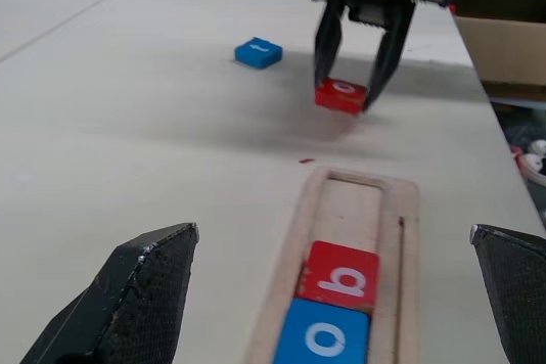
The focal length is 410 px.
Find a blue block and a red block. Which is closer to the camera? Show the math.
Blue block: pixel (322, 345), depth ≈ 14.7 cm
Red block: pixel (335, 94), depth ≈ 27.5 cm
Comparison: 14.7 < 27.5
Closer: blue block
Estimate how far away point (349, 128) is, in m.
0.277
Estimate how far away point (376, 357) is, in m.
0.150
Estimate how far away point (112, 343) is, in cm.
6.1
